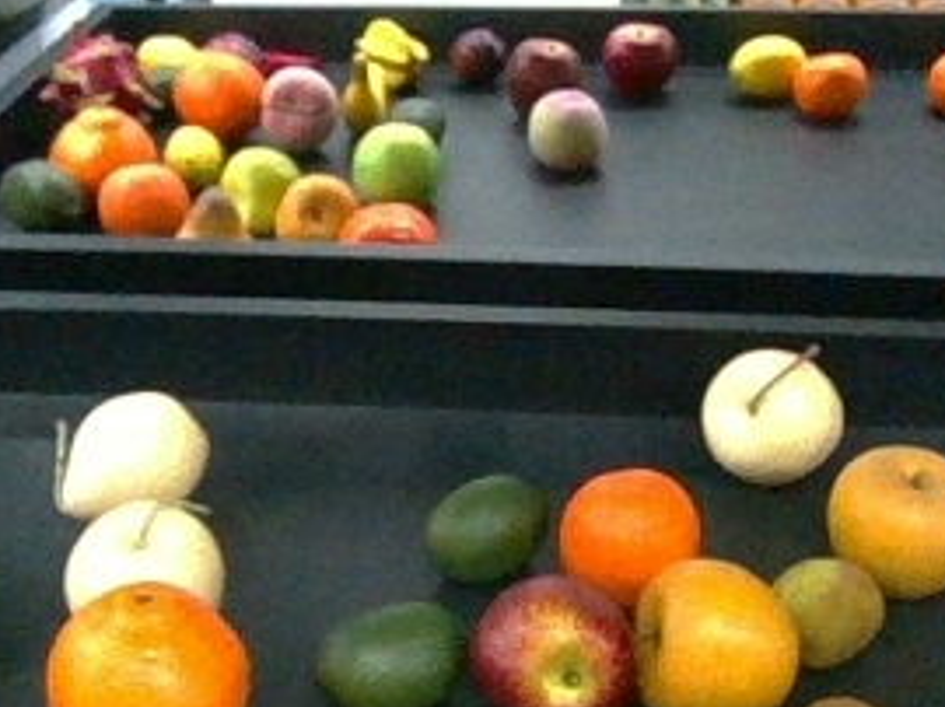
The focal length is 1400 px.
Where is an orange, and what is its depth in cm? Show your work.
Location: (145, 663)
Endpoints: (47, 686), (246, 686)
Apparent size = 246 − 47 = 199 px
Actual size ≈ 9.4 cm
Distance from the camera = focal length × actual size ÷ apparent size = 1400 × 9.4 ÷ 199 = 66.1 cm
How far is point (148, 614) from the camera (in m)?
0.660
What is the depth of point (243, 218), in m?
1.299
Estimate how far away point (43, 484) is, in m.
0.925
